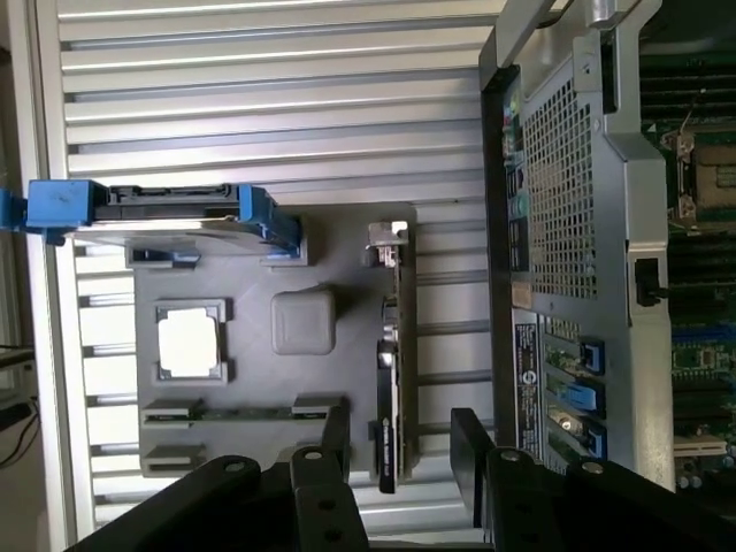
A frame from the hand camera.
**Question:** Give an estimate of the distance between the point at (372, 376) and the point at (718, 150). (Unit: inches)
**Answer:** 12.1 in

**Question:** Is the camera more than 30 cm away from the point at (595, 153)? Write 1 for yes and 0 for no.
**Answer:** 0

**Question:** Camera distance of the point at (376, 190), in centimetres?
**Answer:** 35.3 cm

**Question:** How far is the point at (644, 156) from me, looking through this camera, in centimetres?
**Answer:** 18.3 cm

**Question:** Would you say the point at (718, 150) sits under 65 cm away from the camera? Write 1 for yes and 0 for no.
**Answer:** 1

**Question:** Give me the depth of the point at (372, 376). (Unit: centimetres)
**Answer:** 35.1 cm

